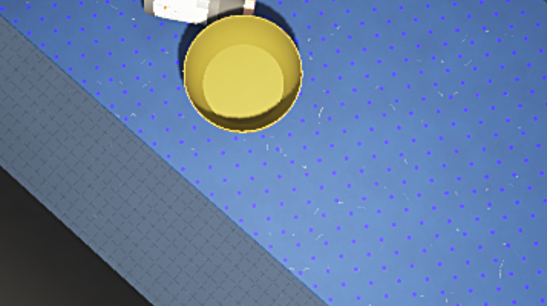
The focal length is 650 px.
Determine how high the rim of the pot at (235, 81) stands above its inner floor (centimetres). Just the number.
8.7
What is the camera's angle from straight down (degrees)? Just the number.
4
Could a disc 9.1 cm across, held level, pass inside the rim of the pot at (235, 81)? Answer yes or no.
Yes
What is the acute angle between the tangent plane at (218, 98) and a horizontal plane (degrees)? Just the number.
1
